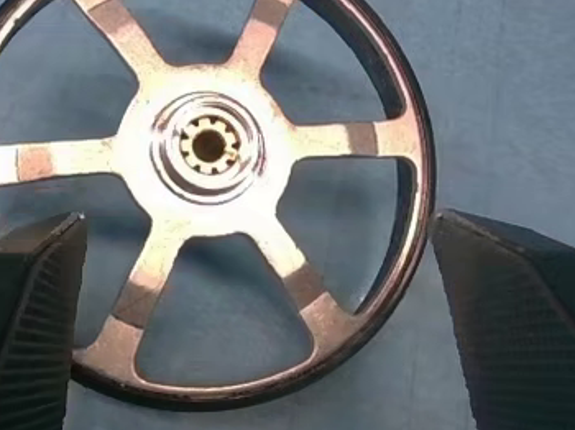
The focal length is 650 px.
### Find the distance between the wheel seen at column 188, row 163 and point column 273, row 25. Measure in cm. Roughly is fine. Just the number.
3

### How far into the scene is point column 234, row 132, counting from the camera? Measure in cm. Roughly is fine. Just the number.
11

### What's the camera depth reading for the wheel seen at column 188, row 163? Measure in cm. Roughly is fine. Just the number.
11

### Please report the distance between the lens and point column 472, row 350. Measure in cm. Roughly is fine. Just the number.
10

